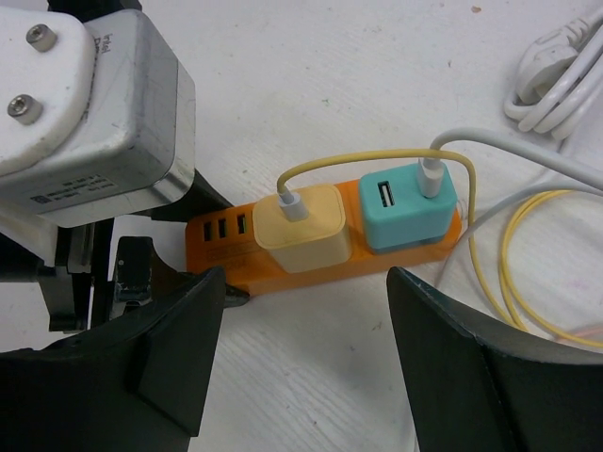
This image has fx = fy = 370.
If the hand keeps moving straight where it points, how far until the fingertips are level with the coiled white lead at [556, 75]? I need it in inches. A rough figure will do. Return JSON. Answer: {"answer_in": 5}
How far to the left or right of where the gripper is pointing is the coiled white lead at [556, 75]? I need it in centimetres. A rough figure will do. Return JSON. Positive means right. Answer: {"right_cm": 14}
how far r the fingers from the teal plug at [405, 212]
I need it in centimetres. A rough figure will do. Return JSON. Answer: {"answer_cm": 5}
